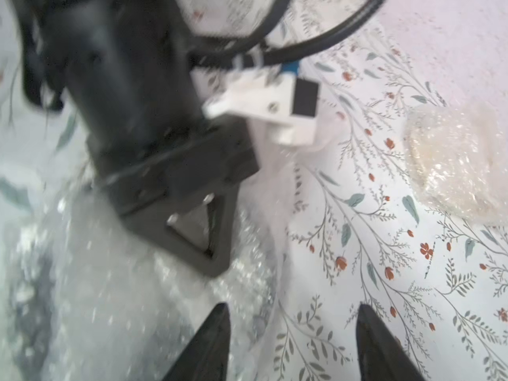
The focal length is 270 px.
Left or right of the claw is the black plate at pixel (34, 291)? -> left
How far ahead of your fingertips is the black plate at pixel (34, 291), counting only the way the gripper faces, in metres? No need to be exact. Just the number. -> 0.05
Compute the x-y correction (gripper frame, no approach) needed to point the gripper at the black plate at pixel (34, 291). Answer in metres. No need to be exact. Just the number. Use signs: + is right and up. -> [-0.16, -0.05]
